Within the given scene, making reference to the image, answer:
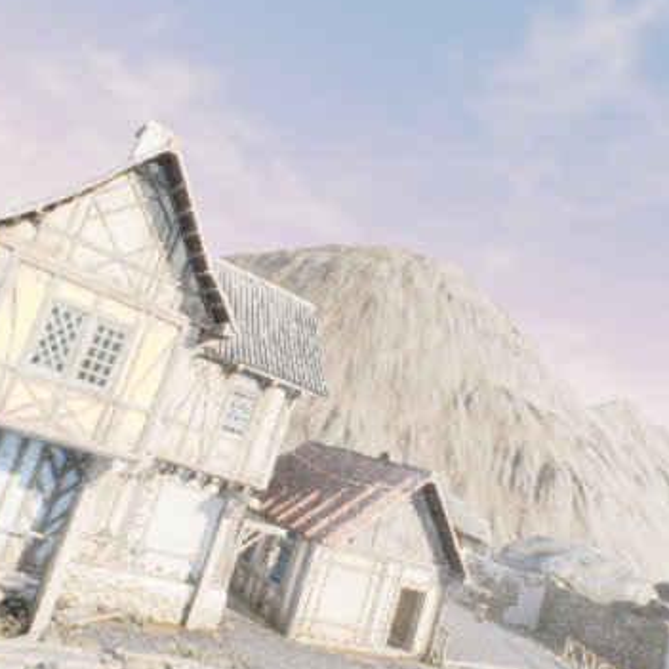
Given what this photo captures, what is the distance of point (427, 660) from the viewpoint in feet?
65.7

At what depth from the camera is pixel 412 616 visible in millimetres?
20932

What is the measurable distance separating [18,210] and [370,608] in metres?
15.9

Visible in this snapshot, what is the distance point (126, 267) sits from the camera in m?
11.9

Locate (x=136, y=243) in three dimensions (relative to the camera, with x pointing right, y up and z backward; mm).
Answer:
(-3969, 1798, -12037)

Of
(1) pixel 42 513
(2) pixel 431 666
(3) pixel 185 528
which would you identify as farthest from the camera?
(2) pixel 431 666

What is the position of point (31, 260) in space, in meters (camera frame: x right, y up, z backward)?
(-5.54, 1.33, -10.94)

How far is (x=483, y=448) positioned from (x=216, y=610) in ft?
191

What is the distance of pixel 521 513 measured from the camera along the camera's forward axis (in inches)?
2426

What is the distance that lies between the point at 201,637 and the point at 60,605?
3.69m

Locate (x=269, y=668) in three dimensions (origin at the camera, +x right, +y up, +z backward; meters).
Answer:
(-1.64, -8.32, -14.91)

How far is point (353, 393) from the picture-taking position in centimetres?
7411

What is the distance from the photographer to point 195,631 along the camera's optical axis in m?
15.7

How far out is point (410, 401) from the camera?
76133mm

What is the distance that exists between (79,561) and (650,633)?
93.0 ft

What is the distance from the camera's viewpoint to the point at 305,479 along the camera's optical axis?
22654 mm

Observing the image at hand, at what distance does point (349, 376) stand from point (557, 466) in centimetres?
2607

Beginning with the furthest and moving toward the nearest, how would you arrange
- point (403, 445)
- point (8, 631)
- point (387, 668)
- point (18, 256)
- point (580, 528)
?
point (403, 445), point (580, 528), point (387, 668), point (8, 631), point (18, 256)

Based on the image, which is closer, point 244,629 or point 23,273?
point 23,273

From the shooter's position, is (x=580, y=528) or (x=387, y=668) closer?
(x=387, y=668)

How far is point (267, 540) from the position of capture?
2055 cm

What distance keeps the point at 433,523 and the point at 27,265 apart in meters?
15.5
